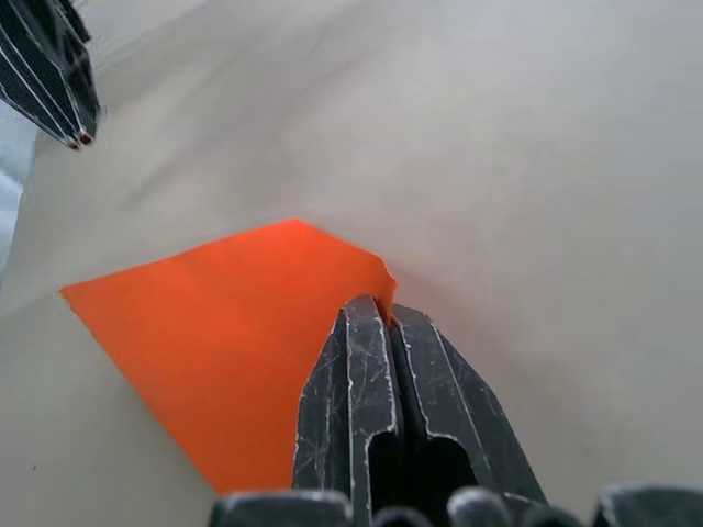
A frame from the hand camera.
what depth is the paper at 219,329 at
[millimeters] 129 millimeters.
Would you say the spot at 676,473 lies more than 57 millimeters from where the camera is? Yes.
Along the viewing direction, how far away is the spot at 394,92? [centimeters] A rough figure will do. 16 centimeters.
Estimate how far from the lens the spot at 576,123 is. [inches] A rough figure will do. 5 inches.
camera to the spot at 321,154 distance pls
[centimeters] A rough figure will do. 16 centimeters.
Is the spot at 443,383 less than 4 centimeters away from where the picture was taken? No.
